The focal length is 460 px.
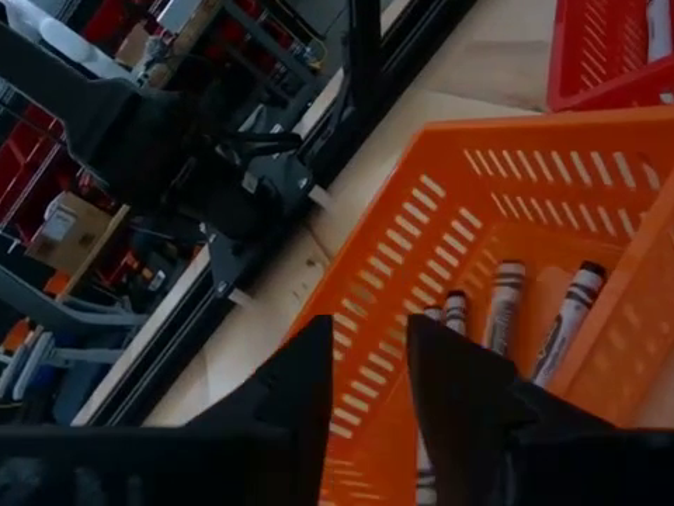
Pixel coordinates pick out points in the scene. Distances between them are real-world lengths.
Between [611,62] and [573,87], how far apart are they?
0.038m

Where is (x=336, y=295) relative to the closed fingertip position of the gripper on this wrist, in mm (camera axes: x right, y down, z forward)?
(-11, -2, 79)

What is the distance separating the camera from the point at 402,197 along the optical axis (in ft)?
0.632

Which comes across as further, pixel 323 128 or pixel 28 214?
pixel 28 214

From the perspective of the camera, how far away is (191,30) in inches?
81.90

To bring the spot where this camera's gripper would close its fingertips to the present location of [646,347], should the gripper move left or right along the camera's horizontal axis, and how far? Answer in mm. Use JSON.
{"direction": "right", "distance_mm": 74}

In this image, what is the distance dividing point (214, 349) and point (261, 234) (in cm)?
10.3

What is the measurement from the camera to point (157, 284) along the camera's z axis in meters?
2.093

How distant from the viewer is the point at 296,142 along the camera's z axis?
404 millimetres

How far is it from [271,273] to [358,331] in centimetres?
18.7

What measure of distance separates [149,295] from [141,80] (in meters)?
0.967

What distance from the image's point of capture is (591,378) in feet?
0.352

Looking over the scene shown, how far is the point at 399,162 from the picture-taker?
19.1cm

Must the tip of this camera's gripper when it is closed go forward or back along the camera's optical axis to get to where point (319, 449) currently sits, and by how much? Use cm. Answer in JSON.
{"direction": "back", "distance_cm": 3.3}

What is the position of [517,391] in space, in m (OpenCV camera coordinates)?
(0.027, 0.021, 0.067)

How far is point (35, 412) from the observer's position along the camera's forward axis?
2098 millimetres

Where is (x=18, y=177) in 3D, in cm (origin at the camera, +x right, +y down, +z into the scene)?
(-225.5, -53.3, 319.8)

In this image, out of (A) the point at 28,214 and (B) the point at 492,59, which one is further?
(A) the point at 28,214

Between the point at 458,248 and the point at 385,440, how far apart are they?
8.9cm

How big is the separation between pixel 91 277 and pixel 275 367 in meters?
2.451

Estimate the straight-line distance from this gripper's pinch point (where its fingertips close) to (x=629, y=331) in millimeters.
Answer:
63

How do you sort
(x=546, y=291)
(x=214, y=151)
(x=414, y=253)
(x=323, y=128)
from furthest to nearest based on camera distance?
(x=323, y=128), (x=214, y=151), (x=414, y=253), (x=546, y=291)

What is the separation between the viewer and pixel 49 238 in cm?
210.3

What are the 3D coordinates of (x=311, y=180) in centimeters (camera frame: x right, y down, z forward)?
(-2.0, -5.6, 35.1)

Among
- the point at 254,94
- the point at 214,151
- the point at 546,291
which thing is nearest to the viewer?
the point at 546,291

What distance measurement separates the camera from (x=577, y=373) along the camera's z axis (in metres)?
0.097

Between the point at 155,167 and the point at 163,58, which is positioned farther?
the point at 163,58
